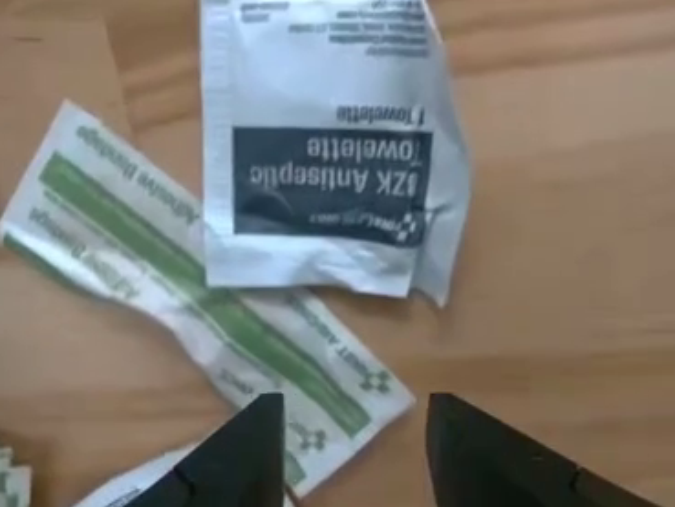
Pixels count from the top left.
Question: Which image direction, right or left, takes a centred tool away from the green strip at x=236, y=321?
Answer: right

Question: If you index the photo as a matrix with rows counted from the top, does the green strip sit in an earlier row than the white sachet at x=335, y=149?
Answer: no

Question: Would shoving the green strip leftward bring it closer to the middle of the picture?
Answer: no

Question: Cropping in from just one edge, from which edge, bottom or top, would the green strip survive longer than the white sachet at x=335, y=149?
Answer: top

